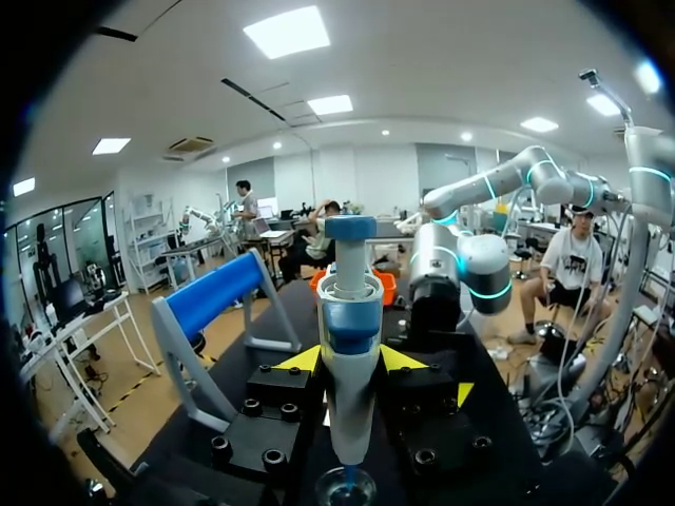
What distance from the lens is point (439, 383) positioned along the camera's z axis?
0.222ft

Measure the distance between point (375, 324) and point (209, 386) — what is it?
0.302 meters

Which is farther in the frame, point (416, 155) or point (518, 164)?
point (416, 155)

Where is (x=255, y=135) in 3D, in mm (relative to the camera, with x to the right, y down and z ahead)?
(-1781, -2473, 3546)

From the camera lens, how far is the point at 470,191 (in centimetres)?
63.2

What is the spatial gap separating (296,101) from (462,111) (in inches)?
105.11

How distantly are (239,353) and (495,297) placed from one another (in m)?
0.633

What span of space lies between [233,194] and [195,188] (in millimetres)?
1295

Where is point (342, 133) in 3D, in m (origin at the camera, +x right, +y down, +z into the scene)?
(-0.120, -2.672, 4.045)

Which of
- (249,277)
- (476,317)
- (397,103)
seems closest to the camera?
(249,277)

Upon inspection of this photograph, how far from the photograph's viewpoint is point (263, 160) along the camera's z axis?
537.8cm

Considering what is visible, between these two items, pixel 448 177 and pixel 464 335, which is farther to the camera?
pixel 448 177

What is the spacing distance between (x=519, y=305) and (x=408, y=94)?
10.178 ft

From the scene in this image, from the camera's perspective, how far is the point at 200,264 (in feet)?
15.430

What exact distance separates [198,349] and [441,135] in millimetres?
5460

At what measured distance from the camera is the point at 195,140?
2.807 meters

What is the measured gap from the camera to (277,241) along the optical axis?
8.526 ft

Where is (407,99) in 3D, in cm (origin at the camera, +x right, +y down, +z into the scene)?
(88.5, -244.1, 259.4)

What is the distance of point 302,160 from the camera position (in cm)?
530.7

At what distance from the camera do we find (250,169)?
17.945ft

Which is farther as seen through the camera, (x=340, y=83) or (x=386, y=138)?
(x=386, y=138)

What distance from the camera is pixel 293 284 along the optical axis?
1004 millimetres

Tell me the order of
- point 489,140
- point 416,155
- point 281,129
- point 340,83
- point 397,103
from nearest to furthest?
point 340,83
point 397,103
point 281,129
point 489,140
point 416,155
